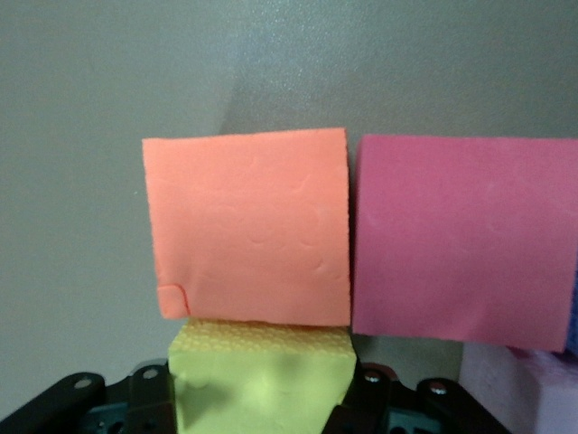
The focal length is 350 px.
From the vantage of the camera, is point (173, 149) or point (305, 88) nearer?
point (173, 149)

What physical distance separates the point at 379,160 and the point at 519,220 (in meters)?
0.04

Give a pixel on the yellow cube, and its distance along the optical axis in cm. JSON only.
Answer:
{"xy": [262, 371], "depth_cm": 10.9}

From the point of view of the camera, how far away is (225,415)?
11.3 centimetres

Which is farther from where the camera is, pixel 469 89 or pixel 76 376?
pixel 469 89

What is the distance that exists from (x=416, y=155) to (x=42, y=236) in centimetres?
19.0

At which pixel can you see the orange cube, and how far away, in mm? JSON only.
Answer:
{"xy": [248, 226], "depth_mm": 106}

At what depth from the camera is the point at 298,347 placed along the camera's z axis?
0.365 feet

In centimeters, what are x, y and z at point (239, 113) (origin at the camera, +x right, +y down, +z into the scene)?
(-2.4, -4.9, 15.9)

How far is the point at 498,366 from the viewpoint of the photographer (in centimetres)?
12.7

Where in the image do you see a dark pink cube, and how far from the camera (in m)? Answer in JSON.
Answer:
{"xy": [465, 240], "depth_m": 0.097}

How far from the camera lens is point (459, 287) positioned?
3.89 inches

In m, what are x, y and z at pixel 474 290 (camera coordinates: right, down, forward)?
(0.052, 0.020, 0.098)

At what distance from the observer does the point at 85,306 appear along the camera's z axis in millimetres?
187

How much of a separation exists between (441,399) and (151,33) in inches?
7.26

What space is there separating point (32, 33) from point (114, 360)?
0.556 feet

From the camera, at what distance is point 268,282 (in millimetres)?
107

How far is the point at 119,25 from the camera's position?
0.16m

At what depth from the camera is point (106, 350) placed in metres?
0.19

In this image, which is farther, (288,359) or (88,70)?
(88,70)
